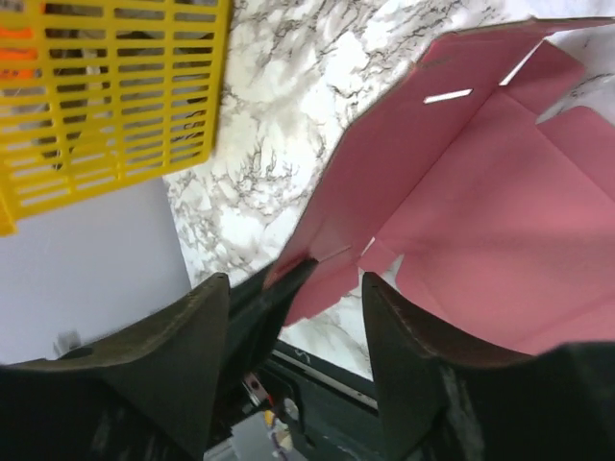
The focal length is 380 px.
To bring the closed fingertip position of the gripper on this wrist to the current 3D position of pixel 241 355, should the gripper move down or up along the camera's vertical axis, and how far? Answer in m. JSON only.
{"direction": "down", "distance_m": 0.050}

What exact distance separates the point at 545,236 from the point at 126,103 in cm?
35.4

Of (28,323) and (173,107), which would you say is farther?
(28,323)

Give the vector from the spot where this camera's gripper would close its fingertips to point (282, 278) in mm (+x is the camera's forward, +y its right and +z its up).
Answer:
(51, -9, -4)

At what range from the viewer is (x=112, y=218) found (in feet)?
2.245

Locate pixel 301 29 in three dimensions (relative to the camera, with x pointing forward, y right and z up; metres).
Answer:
(0.288, -0.007, 0.156)

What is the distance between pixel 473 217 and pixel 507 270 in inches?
1.33

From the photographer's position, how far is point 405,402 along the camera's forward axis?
0.277 ft

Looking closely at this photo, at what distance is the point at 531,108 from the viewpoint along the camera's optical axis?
173 millimetres

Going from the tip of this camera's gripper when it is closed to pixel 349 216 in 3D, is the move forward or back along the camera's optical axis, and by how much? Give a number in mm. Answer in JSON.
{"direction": "forward", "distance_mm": 46}

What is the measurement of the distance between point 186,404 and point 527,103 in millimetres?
186

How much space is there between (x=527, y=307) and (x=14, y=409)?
217mm

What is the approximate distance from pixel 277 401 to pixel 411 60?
44.8 centimetres

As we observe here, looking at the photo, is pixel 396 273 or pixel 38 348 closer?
pixel 396 273

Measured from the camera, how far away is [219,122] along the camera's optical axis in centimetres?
44.6

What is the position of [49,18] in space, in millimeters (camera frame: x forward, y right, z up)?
(267, -186, 153)

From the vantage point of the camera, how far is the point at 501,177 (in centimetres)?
19.3

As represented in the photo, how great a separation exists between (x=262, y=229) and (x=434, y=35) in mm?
273

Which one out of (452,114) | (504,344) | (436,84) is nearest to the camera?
(436,84)

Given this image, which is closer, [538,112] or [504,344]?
[538,112]

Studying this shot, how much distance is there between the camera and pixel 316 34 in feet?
0.907

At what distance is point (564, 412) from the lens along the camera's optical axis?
0.121 ft

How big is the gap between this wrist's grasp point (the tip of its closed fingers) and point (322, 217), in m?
0.037

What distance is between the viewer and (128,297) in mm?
699

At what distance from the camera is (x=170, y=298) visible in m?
0.742

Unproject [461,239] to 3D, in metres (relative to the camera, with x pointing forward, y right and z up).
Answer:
(0.222, 0.089, -0.004)

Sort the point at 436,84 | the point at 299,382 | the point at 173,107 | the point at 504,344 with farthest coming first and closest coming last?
1. the point at 299,382
2. the point at 173,107
3. the point at 504,344
4. the point at 436,84
